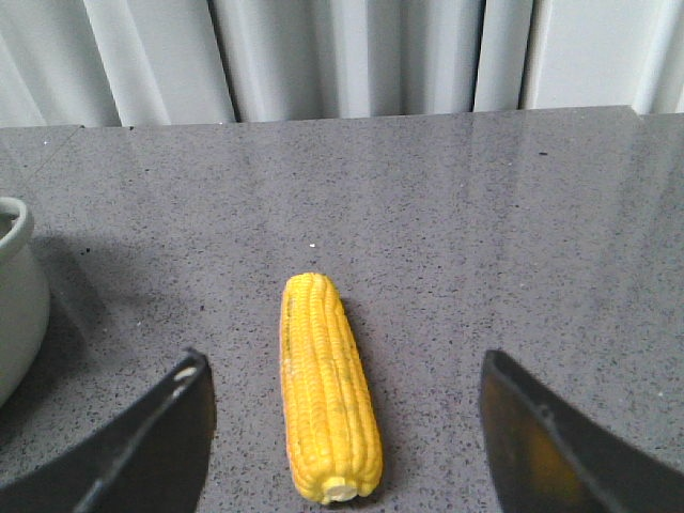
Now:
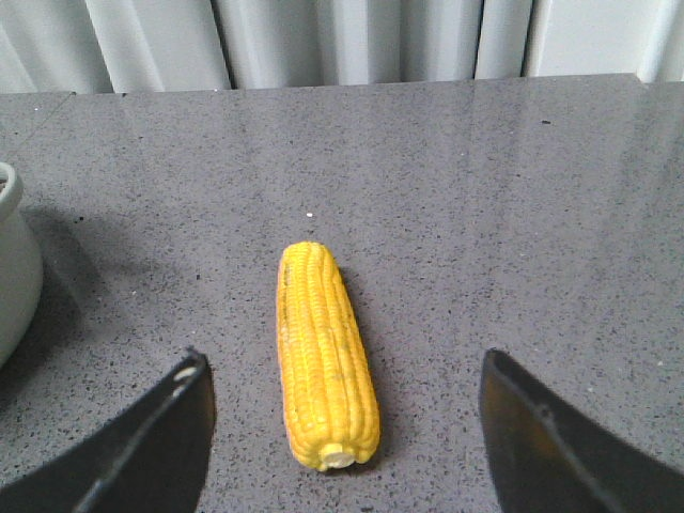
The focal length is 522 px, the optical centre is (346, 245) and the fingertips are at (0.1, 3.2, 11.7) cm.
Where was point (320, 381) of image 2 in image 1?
[323, 413]
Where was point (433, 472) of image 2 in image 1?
[436, 506]
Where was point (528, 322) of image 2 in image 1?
[529, 352]
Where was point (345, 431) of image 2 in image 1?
[348, 464]
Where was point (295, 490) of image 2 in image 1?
out of view
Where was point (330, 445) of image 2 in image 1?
[333, 478]
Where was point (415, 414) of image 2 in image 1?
[417, 446]
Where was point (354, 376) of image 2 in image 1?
[356, 408]
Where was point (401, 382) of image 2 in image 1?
[403, 413]
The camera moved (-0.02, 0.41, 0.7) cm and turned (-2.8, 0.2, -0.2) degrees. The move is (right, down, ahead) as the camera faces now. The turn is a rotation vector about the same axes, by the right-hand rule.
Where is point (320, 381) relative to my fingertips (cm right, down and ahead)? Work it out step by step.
In image 1: (323, 413)
Lens distortion: small
Without the rotation = (323, 413) rotated by (2.8, -0.2, 0.2) degrees = (321, 385)
Disparity in y = 385 - 381 = 4 px, too small to triangulate
Estimated depth ≈ 27.3 cm
Right of the camera = (x - centre x) * depth / focal length = (320 - 346) * 27.3 / 522 = -1.4 cm
Down from the camera = (y - centre y) * depth / focal length = (381 - 245) * 27.3 / 522 = 7.1 cm
From the fingertips = (right, down, depth) - fingertips = (-1.4, 7.1, 27.3) - (0.1, 3.2, 11.7) = (-1.5, 3.9, 15.6) cm
Between the fingers? no
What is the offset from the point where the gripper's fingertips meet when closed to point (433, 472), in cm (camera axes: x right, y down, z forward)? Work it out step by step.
In image 1: (436, 506)
Lens distortion: small
Without the rotation = (436, 506) rotated by (2.8, -0.2, 0.2) degrees = (431, 475)
Disparity in y = 475 - 472 = 3 px, too small to triangulate
Estimated depth ≈ 28.3 cm
Right of the camera = (x - centre x) * depth / focal length = (433 - 346) * 28.3 / 522 = 4.7 cm
Down from the camera = (y - centre y) * depth / focal length = (472 - 245) * 28.3 / 522 = 12.3 cm
From the fingertips = (right, down, depth) - fingertips = (4.7, 12.3, 28.3) - (0.1, 3.2, 11.7) = (4.6, 9.1, 16.6) cm
Between the fingers? no
